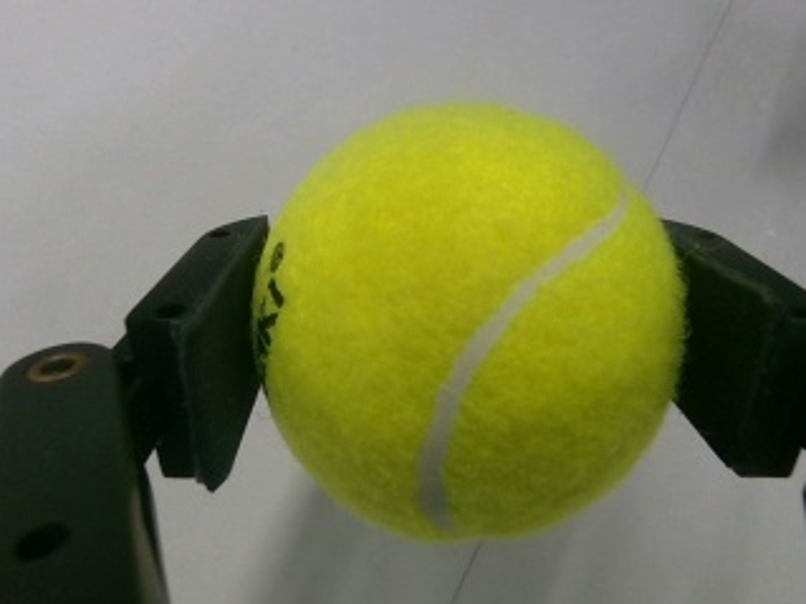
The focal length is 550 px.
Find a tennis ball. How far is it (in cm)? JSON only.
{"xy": [468, 294], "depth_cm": 5.4}
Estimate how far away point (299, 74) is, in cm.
19.9
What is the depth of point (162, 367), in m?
0.073
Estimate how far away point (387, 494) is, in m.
0.063
